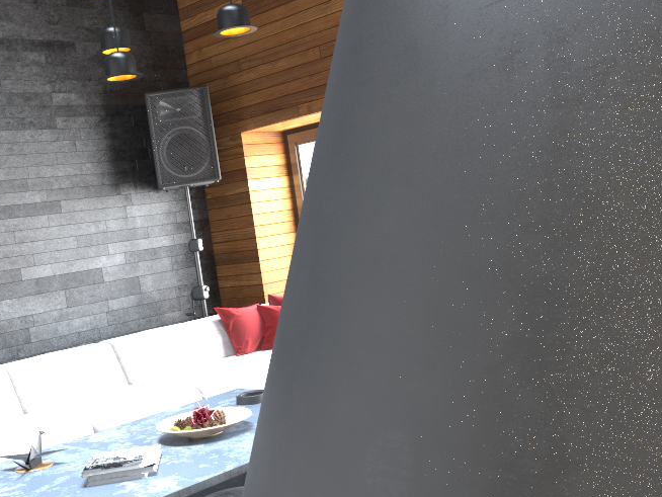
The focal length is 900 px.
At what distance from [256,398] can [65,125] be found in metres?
2.97

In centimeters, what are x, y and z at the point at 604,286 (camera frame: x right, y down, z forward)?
(14, 2, 48)

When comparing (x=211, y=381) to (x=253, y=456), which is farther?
(x=211, y=381)

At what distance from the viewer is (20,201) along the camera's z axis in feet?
19.1

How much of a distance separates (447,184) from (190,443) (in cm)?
310

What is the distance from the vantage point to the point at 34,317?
585cm

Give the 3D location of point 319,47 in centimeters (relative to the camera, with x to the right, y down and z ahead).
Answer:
(-8, -138, 613)

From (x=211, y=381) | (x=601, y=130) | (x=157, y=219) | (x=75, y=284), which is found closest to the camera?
(x=601, y=130)

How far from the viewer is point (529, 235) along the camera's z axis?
52 cm

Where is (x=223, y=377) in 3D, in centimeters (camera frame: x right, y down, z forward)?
(-60, 71, 496)

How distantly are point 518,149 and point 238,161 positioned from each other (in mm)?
6317

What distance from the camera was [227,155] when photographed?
6.85m

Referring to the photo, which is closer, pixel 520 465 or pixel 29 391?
pixel 520 465

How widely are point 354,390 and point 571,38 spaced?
0.26 meters

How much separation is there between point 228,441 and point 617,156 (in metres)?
3.11

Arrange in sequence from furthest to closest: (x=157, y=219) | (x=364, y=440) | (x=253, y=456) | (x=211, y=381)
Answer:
(x=157, y=219) > (x=211, y=381) > (x=253, y=456) > (x=364, y=440)

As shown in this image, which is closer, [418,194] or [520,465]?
[520,465]

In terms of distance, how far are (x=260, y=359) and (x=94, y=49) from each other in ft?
8.71

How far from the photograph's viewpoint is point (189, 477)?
3.02 m

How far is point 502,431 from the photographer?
0.50 meters

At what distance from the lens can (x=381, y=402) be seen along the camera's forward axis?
0.58 meters

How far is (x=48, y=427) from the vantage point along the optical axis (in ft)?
13.6

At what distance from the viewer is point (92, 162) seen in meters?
6.29
